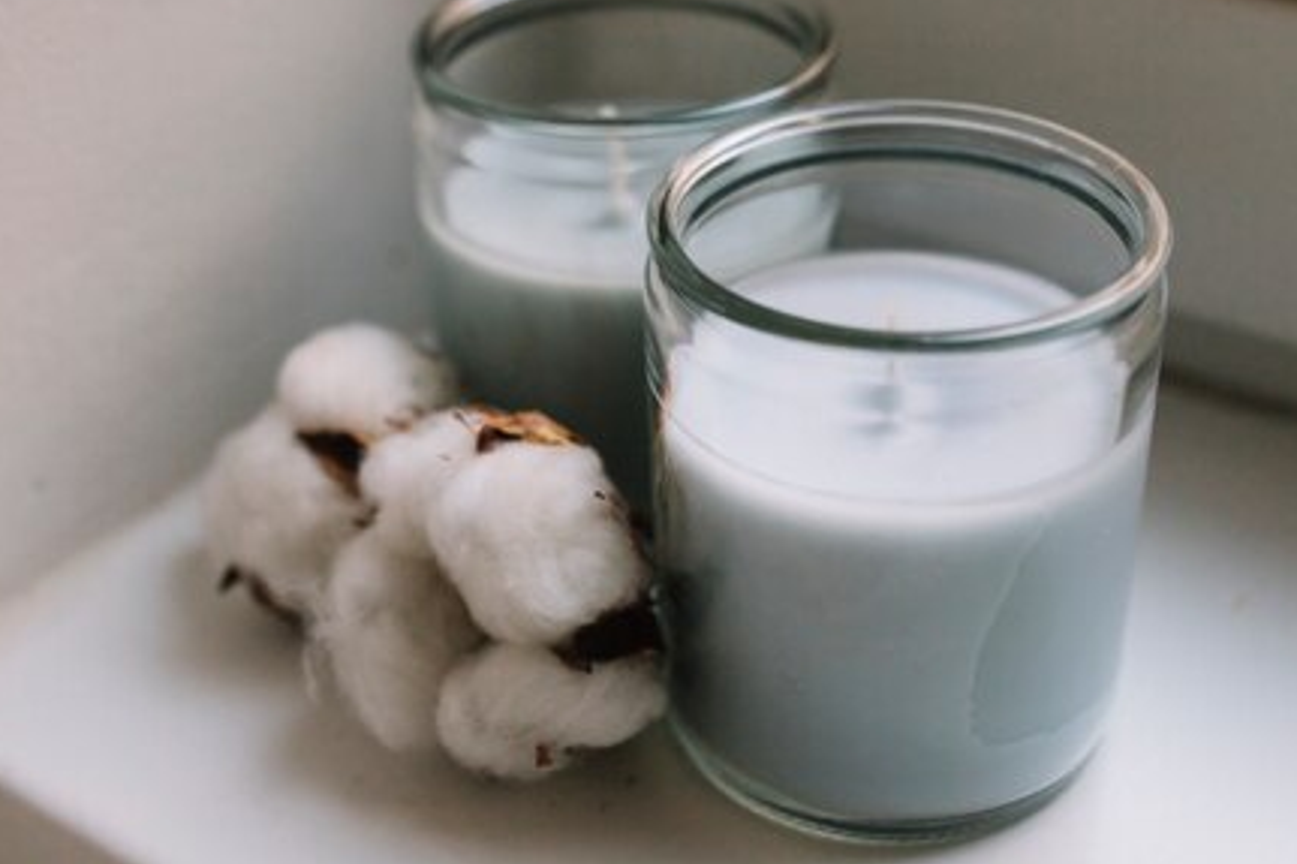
**Determine whether the candle jar at pixel (901, 459) is wider than 9.7 cm. Format: JSON**
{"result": false}

**How long do you think the glass jar rim at pixel (919, 142) is? Measure in centimeters. Format: JSON**
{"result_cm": 8.2}

**How far is it from the second glass jar at pixel (588, 170) over to the glass jar rim at pixel (919, 142)? Measure in centimeters. Format: JSON**
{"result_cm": 5.6}

**Could you tell me how long the cotton boll at pixel (543, 708) is in the real world? Measure in centimeters. Format: JSON**
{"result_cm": 3.5}

**Which is further off, the second glass jar at pixel (588, 170) or the candle jar at pixel (901, 459)? Format: JSON**
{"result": "second glass jar"}

